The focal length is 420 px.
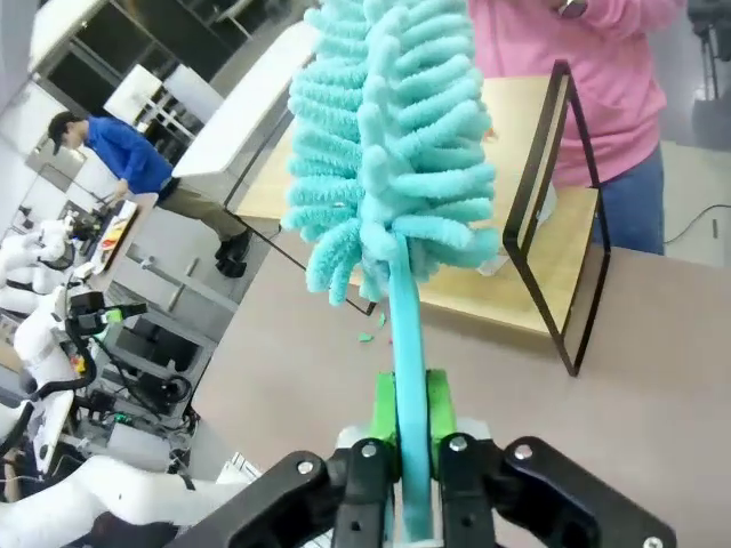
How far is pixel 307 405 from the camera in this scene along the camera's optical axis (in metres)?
0.741

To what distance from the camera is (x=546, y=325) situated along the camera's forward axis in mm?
372

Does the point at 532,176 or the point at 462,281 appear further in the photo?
the point at 462,281

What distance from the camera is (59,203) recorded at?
4029 mm

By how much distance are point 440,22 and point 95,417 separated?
2.453m

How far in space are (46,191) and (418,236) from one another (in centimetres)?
541.5

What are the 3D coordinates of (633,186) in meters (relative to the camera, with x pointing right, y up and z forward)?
(0.465, 0.164, 0.577)

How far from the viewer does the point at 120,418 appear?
1939mm

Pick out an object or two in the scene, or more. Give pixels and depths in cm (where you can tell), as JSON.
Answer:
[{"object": "shelf", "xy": [536, 227]}, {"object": "duster", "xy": [394, 136], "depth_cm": 13.0}]

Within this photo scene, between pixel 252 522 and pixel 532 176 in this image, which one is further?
pixel 532 176

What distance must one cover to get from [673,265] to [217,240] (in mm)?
2892

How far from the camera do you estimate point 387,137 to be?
0.129 m

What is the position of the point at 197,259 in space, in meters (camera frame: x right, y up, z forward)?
(-1.199, 0.182, 2.970)

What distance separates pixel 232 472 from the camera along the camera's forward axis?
0.913 meters

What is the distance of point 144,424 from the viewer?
79.26 inches

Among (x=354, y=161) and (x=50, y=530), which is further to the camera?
(x=50, y=530)

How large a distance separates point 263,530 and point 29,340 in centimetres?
86.7

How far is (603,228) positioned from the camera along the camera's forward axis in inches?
20.01
